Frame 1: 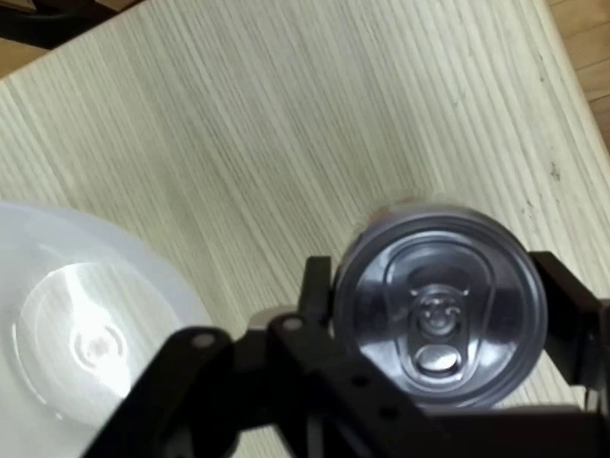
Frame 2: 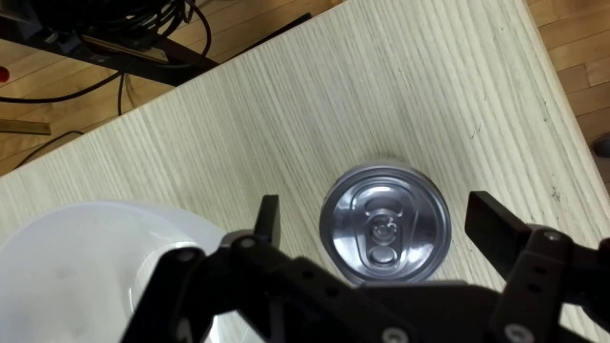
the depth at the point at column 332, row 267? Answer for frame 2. Its depth is about 25.8 centimetres.
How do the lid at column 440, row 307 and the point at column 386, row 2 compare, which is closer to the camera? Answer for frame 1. The lid at column 440, row 307 is closer to the camera.
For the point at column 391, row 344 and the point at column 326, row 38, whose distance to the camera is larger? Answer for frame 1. That's the point at column 326, row 38.
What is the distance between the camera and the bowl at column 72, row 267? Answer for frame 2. Roughly 26.3 centimetres from the viewpoint.
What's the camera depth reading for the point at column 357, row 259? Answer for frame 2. Roughly 15.0 centimetres.
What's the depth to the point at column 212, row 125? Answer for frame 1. Estimated at 31.0 centimetres.
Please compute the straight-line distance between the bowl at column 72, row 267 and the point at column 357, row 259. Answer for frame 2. Estimated: 23.2 centimetres.
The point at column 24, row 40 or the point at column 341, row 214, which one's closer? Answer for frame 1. Should be the point at column 341, row 214.
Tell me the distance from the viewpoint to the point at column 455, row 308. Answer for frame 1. 14.6 centimetres.
